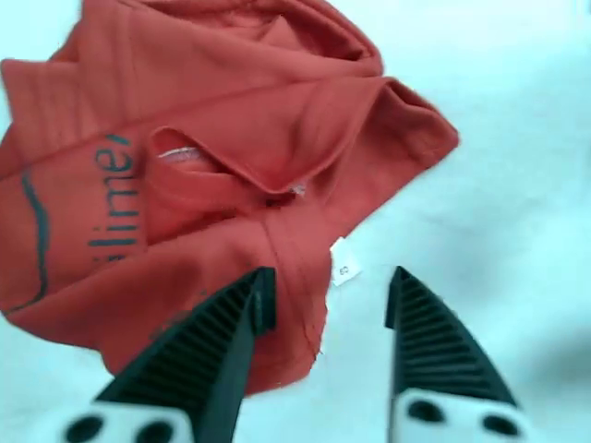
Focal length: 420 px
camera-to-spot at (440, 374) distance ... 9 cm
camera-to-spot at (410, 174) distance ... 19 cm
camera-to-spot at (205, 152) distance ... 17 cm
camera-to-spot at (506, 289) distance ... 21 cm
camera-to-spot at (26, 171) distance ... 17 cm
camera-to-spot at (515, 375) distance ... 22 cm
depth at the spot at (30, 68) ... 17 cm
